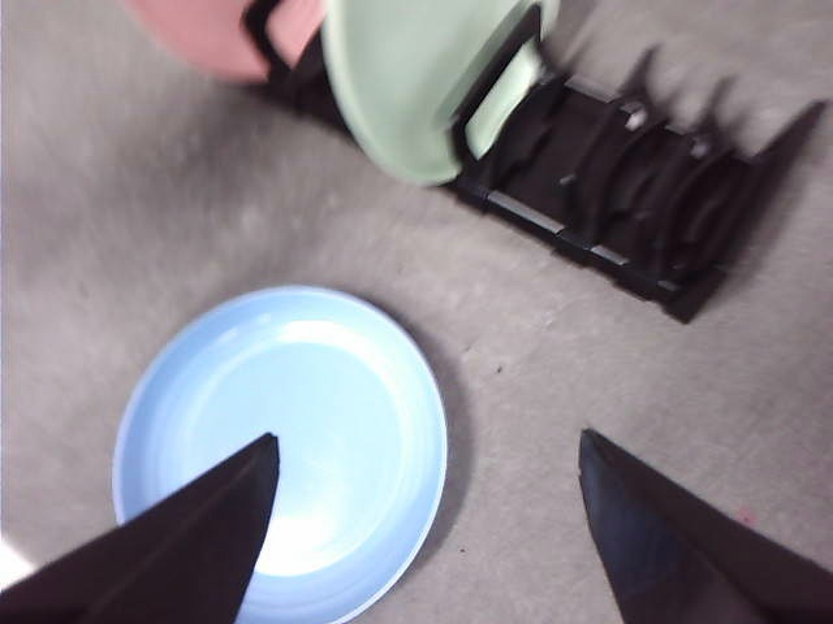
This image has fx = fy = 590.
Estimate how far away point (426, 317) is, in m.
0.386
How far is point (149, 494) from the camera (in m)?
0.353
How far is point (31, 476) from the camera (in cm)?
38.3
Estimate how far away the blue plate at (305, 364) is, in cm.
35.5
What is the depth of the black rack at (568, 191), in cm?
33.0
